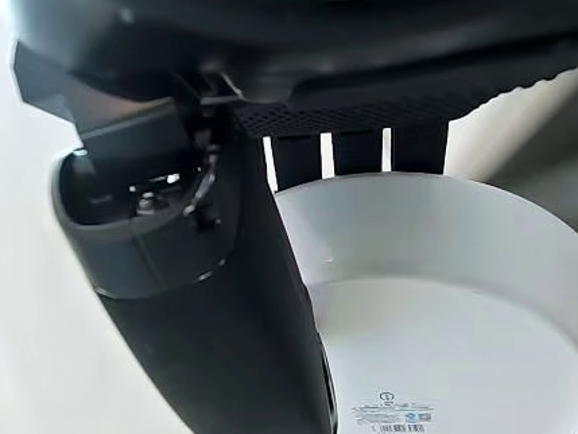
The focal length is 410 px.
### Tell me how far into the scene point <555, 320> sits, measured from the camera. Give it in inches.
Roughly 4.5 inches

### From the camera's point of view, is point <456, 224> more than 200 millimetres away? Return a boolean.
False

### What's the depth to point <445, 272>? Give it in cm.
Roughly 11.1 centimetres

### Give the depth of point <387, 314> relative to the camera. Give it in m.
Roughly 0.122 metres

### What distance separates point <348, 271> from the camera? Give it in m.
Roughly 0.116 metres

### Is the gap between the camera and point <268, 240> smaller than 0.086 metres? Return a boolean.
True

